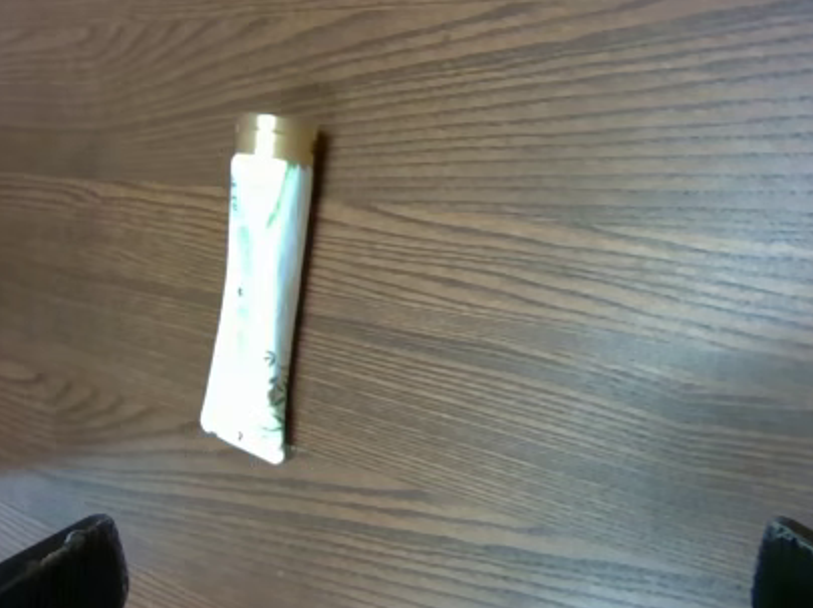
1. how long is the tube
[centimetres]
21.4 cm
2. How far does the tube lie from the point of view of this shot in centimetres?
39.3 cm
